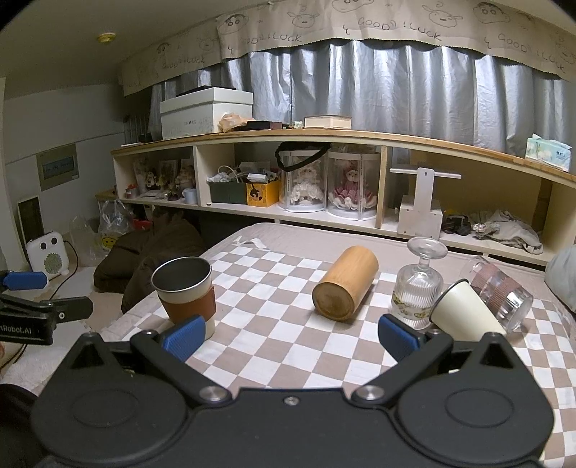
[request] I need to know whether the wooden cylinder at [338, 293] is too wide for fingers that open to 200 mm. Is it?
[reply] no
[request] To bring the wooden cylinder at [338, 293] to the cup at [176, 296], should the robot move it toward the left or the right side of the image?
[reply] left
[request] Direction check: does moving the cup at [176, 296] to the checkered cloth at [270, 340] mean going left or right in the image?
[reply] right
